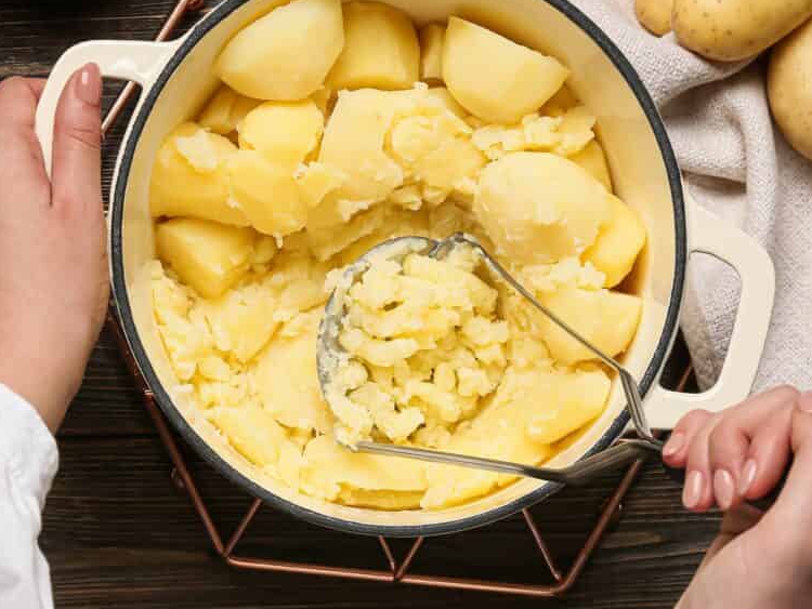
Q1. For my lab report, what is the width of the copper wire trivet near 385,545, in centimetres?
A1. 28.6

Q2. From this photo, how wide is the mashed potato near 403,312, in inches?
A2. 8.3

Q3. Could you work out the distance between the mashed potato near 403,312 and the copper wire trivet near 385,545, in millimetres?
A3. 132

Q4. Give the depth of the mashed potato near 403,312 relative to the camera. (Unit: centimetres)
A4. 69.1

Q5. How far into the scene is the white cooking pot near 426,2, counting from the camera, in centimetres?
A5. 70.2

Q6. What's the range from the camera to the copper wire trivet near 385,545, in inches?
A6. 30.0

